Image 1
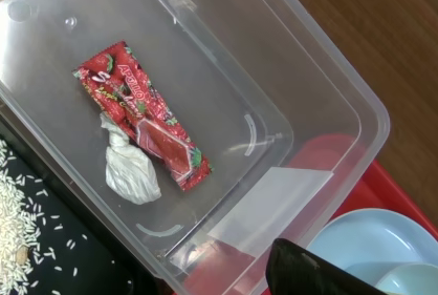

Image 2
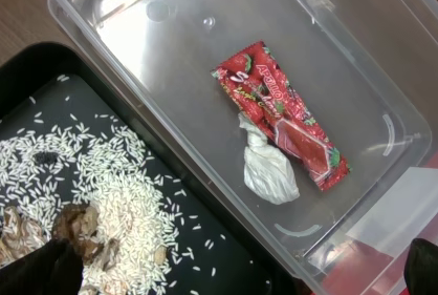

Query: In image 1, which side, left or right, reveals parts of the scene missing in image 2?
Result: Right
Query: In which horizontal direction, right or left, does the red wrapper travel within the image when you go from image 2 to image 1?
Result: Left
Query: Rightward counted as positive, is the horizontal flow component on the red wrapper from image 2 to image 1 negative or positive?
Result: Negative
